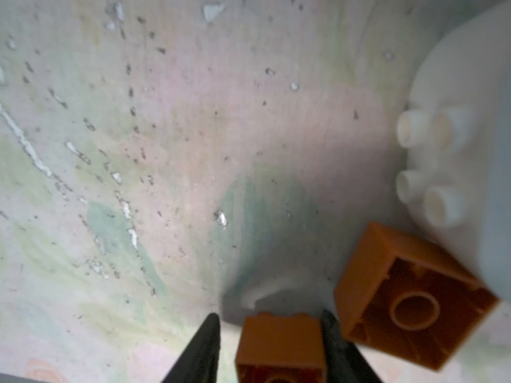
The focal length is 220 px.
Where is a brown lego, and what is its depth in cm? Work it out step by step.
Location: (281, 351)
Opposite edges: (238, 348), (323, 348)
Size in the image = 323 − 238 = 85 px
Actual size ≈ 3.1 cm
Distance = focal length × actual size / size in the image = 220 × 3.1 / 85 = 8.0 cm
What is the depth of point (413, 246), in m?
0.064
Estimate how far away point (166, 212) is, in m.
0.087
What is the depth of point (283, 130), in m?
0.072
